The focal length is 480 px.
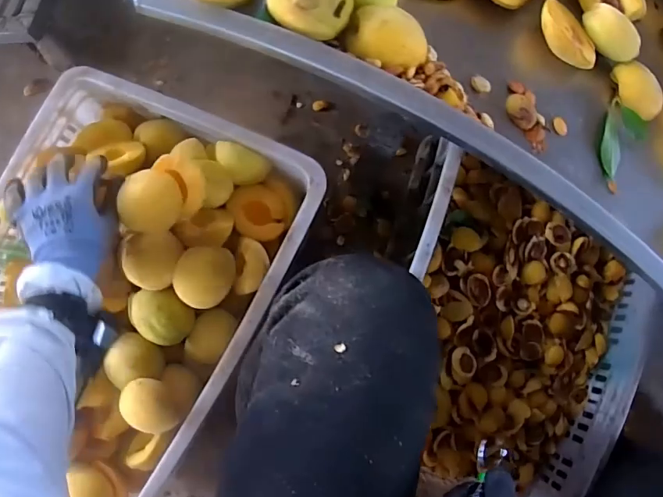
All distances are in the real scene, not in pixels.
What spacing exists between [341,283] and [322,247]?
0.427 metres

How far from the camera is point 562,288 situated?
1.878ft

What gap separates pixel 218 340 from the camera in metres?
0.518

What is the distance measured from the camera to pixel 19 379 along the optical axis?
11.58 inches

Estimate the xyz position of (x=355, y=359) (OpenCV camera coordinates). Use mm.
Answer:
(18, 75, 326)

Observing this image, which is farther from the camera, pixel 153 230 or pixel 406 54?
pixel 153 230

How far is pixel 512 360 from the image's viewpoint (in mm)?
601

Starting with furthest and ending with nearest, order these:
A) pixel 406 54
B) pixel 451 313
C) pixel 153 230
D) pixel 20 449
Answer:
pixel 451 313 → pixel 153 230 → pixel 406 54 → pixel 20 449

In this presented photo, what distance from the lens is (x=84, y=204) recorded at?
411mm

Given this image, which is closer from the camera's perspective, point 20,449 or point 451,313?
point 20,449

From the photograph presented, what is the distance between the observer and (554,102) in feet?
1.341

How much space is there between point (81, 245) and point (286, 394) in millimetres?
241

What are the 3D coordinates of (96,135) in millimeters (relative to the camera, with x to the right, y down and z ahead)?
(-296, -156, 560)

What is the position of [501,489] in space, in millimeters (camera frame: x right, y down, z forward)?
(150, 184, 338)

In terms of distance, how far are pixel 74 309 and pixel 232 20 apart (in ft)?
0.938

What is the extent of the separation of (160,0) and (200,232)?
9.79 inches

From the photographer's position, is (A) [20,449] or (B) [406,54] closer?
(A) [20,449]

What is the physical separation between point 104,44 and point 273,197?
57.6 cm

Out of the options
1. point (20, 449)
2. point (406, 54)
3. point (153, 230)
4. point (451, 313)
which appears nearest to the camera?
point (20, 449)

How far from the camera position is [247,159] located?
0.536 m

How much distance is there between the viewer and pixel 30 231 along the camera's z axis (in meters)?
0.398

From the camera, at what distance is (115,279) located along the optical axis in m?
0.506

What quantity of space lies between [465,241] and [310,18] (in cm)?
34.0
